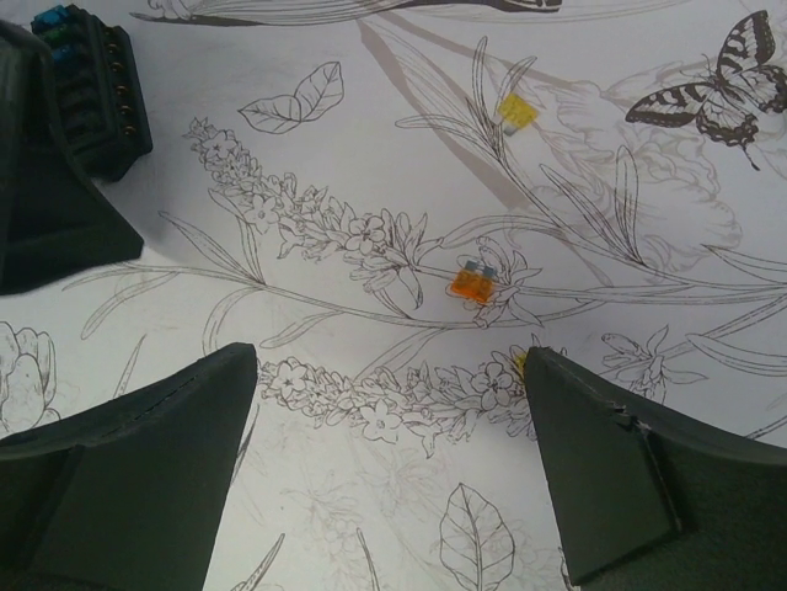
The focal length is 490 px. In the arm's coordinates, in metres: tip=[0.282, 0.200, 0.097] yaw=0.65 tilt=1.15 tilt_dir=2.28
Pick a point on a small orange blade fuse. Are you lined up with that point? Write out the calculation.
Small orange blade fuse: pixel (470, 281)
Going straight down, the gripper lands at: (414, 383)
Gap right in the image ≈ 0.029 m
Gap up in the image ≈ 0.048 m
Image right, in the arm's axes = (cos(yaw), sin(yaw)) = (cos(0.65), sin(0.65)) = (0.796, 0.605)
Image up, in the arm's axes = (-sin(yaw), cos(yaw)) = (-0.605, 0.796)
Move = gap right · image right + gap up · image up = 0.029 · (0.796, 0.605) + 0.048 · (-0.605, 0.796) = (-0.006, 0.056) m
New position = tip + move = (0.282, 0.200) + (-0.006, 0.056) = (0.276, 0.256) m
Length of the move = √((-0.006)² + 0.056²) = 0.056 m
Lined up (within 0.02 m)? 0.056 ≥ 0.02, so no
